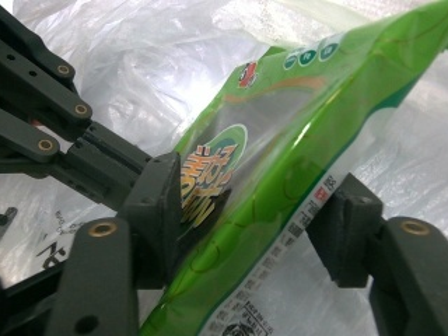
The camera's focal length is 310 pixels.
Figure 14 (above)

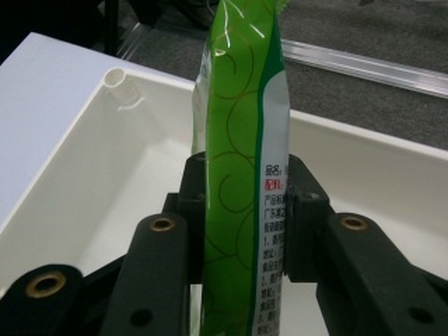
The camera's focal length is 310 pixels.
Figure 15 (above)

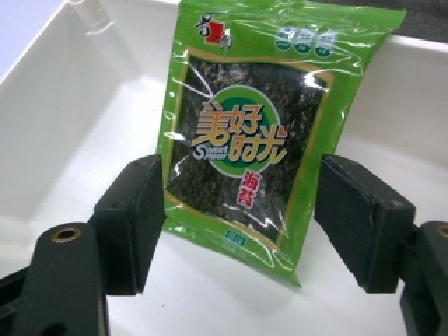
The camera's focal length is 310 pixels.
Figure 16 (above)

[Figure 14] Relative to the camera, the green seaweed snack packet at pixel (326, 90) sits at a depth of 7.0 cm.
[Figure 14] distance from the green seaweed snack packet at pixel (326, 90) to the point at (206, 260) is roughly 4.9 cm
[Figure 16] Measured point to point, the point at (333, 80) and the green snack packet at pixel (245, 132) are 5.2 cm apart.
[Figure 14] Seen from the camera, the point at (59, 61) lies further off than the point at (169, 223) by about 6.3 cm.
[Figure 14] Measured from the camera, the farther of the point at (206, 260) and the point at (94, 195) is the point at (94, 195).
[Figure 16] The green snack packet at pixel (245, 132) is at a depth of 16.8 cm.
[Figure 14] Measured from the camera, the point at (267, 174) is 7.0 cm away.
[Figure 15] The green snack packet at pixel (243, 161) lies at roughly 7.5 cm from the camera.
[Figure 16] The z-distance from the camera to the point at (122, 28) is 22.8 cm.
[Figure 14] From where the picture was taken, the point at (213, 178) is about 9.5 cm away.
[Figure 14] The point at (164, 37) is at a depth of 20.2 cm.
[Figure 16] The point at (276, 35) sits 14.9 cm from the camera.
